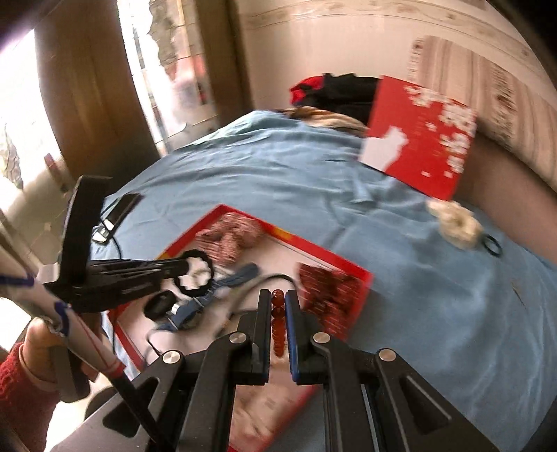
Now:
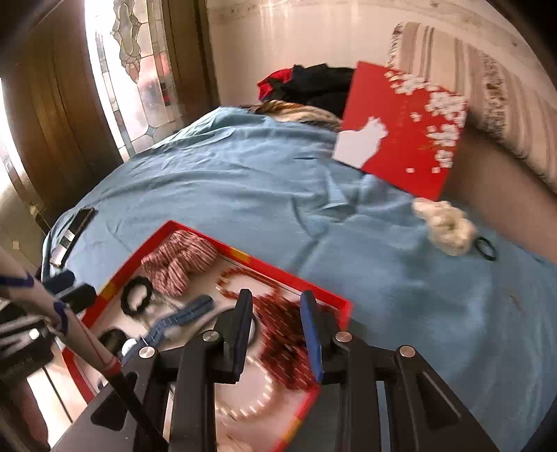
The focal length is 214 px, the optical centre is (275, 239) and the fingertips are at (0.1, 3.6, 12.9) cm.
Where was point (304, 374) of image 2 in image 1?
[334, 325]
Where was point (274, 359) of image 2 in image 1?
[310, 310]
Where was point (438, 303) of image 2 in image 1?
[445, 284]
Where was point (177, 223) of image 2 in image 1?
[227, 206]
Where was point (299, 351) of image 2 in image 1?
[331, 304]
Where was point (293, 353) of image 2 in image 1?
[325, 308]
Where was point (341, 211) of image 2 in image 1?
[365, 205]
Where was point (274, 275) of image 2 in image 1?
[311, 251]
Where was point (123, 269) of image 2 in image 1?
[177, 242]
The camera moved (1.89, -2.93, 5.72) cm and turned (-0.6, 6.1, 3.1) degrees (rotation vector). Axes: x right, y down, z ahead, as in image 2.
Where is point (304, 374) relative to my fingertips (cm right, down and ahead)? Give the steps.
Match in image 1: (334, 325)
Lens distortion: too large to triangulate
Estimated depth: about 15.0 cm
Right of the camera: about 2.4 cm
Down from the camera: about 11.1 cm
Offset = (right, down, depth) - fingertips = (2.4, 11.1, 15.0) - (0.1, 3.6, 12.9) = (2.3, 7.5, 2.1) cm
Between the fingers? no
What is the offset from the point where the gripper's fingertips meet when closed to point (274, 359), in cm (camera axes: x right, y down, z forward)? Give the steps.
Match in image 1: (310, 310)
Lens distortion: too large to triangulate
Estimated depth: about 15.8 cm
Right of the camera: about -0.1 cm
Down from the camera: about 9.9 cm
Offset = (right, down, depth) - fingertips = (-0.1, 9.9, 15.8) - (0.1, 3.6, 12.9) = (-0.2, 6.3, 2.9) cm
Between the fingers? no
